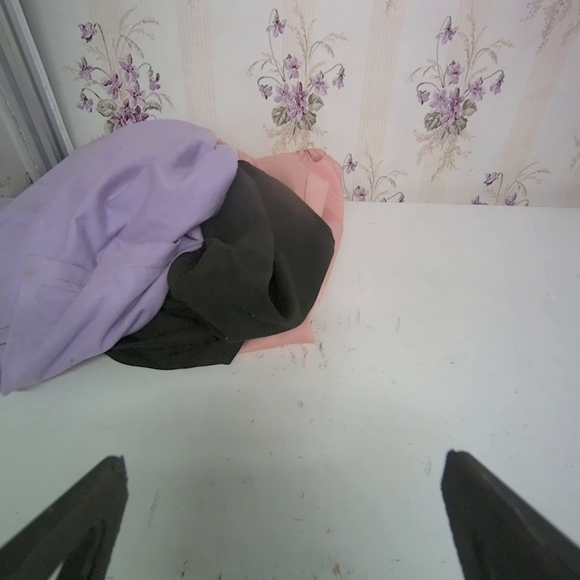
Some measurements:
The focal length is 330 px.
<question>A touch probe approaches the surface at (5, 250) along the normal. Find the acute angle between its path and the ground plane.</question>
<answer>66 degrees.</answer>
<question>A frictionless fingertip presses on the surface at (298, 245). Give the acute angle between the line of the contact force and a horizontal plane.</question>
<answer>61 degrees.</answer>
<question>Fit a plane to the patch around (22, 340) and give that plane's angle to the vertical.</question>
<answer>52 degrees.</answer>
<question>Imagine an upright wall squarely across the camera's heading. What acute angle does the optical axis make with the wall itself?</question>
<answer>48 degrees.</answer>
